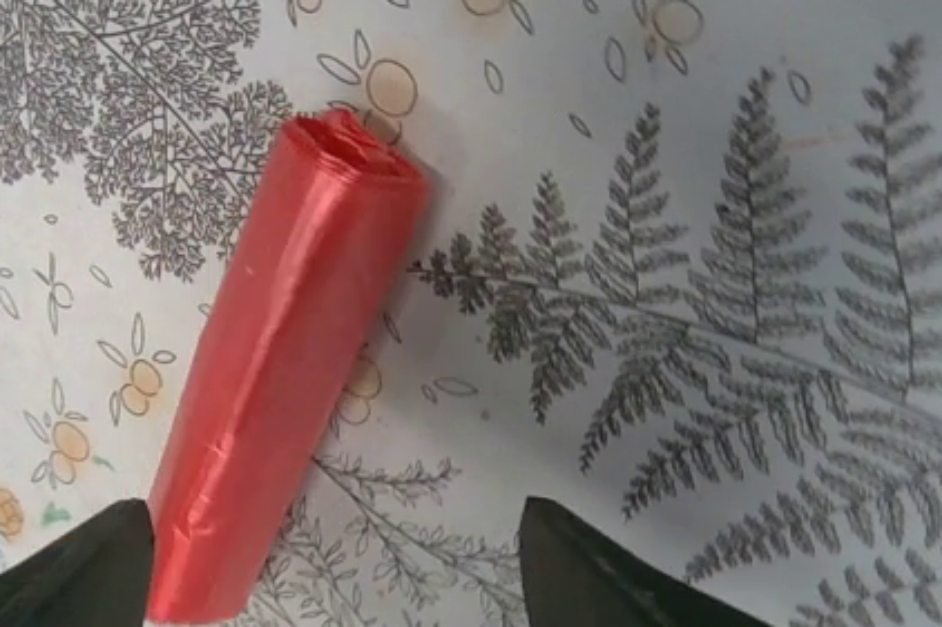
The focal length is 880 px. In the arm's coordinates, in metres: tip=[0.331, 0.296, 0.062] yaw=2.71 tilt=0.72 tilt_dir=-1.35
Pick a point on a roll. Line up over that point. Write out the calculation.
Roll: at (286, 364)
Going straight down, the gripper lands at: (438, 436)
Error right in the picture: about -0.020 m
Error up in the picture: about 0.020 m
Picture right, in the arm's axes = (cos(yaw), sin(yaw)) = (cos(2.71), sin(2.71)) = (-0.908, 0.418)
Picture up, in the arm's axes = (-sin(yaw), cos(yaw)) = (-0.418, -0.908)
Move = error right * picture right + error up * picture up = -0.020 * (-0.908, 0.418) + 0.020 * (-0.418, -0.908) = (0.010, -0.027) m
New position = tip + move = (0.331, 0.296) + (0.010, -0.027) = (0.341, 0.269) m
Length of the move = sqrt(0.010^2 + (-0.027)^2) = 0.029 m
Lined up before the move (within 0.02 m)? 0.029 >= 0.02, so no
